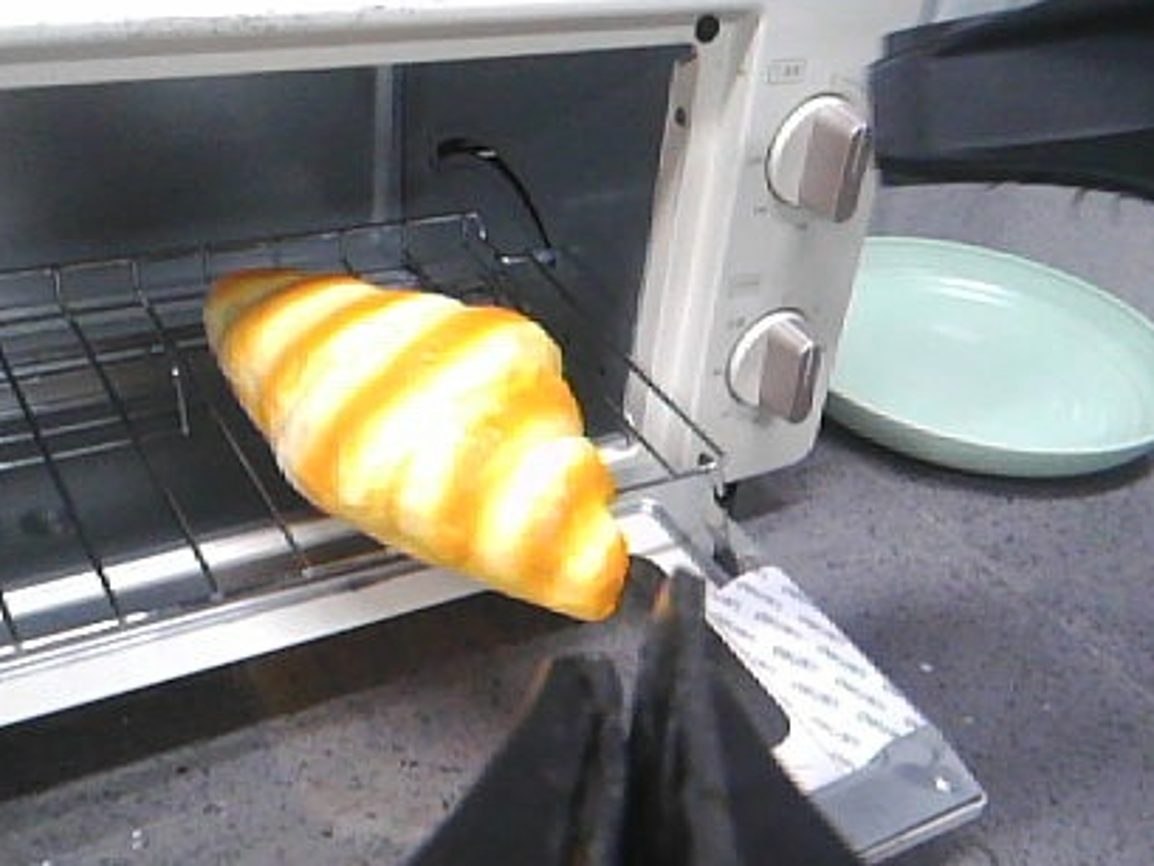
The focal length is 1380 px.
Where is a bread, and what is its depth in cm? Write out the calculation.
Location: (416, 410)
Edges: (378, 536), (469, 305)
Apparent size = √((469 - 378)² + (536 - 305)²) = 248 px
Actual size ≈ 6.8 cm
Depth = focal length × actual size / apparent size = 1380 × 6.8 / 248 = 37.8 cm
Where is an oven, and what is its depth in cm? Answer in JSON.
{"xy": [66, 80], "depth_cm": 30.4}
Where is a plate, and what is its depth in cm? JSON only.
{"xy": [988, 362], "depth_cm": 64.5}
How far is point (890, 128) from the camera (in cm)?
28.7
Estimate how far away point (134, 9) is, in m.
0.300
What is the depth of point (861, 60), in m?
0.424
